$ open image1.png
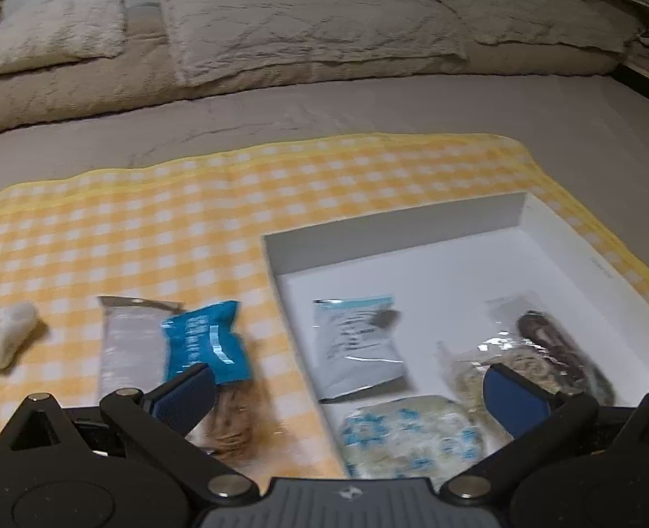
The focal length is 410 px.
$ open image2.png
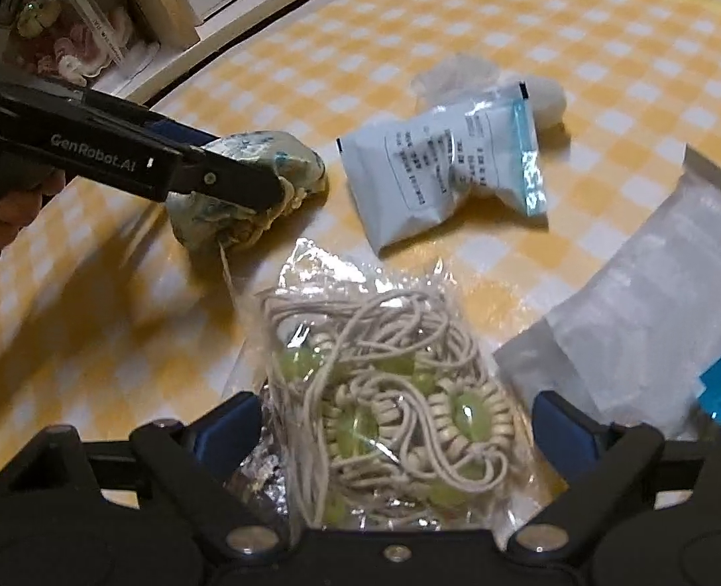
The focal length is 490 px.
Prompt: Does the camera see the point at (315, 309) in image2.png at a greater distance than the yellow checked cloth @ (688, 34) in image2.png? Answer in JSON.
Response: {"answer": false}

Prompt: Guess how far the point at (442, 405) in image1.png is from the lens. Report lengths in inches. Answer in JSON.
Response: {"answer_in": 9.4}

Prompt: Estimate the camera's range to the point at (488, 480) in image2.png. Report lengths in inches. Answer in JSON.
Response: {"answer_in": 4.9}

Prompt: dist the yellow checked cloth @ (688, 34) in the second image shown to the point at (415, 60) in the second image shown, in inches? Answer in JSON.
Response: {"answer_in": 8.2}

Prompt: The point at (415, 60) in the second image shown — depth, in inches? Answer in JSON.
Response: {"answer_in": 12.7}

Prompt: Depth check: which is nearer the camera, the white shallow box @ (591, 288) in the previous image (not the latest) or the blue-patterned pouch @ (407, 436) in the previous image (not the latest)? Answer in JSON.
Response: {"answer": "blue-patterned pouch"}

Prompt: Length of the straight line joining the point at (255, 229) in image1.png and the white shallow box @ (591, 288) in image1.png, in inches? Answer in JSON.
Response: {"answer_in": 14.5}

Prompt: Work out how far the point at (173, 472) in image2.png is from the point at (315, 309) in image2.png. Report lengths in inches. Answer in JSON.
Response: {"answer_in": 3.3}

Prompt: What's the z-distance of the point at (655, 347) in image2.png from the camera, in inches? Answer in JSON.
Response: {"answer_in": 5.8}

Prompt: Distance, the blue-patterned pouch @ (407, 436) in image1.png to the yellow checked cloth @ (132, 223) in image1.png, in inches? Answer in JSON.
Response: {"answer_in": 15.1}

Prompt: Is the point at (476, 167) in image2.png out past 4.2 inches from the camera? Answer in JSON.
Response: {"answer": true}

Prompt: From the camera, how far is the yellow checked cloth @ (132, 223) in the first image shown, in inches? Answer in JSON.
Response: {"answer_in": 17.4}

